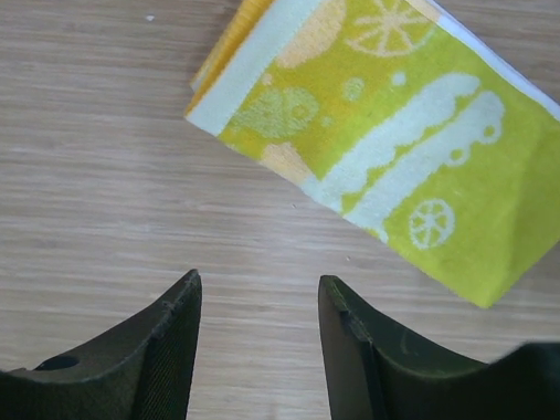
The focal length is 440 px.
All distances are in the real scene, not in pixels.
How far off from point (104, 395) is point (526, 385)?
0.157ft

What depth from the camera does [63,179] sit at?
277mm

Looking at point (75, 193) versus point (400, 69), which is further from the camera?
point (75, 193)

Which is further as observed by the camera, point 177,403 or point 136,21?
point 136,21

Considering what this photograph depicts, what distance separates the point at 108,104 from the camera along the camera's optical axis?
0.867 ft

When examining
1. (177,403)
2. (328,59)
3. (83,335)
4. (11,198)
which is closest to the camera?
(177,403)

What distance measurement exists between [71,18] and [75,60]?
2.3 cm

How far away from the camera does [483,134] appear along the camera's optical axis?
261 mm

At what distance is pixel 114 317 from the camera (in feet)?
1.008

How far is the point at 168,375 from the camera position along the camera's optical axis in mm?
90

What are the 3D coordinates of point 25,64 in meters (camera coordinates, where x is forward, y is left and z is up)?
(0.256, 0.151, 0.086)

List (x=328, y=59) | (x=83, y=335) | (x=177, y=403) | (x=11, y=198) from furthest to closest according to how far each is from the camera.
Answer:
(x=83, y=335) > (x=11, y=198) > (x=328, y=59) > (x=177, y=403)

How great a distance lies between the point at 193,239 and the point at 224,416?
15.1 centimetres

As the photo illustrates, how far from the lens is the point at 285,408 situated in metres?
0.335

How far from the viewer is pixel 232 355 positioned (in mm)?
319

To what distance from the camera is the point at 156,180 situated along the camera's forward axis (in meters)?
0.279

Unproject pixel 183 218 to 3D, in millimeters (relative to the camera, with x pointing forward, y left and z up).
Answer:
(287, 64, -6)

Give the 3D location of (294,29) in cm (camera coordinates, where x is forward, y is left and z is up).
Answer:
(23.9, -0.8, 9.8)

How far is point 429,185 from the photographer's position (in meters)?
0.269

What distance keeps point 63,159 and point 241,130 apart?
0.389 feet

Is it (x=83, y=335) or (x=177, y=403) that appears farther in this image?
(x=83, y=335)

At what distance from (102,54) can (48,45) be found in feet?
0.104
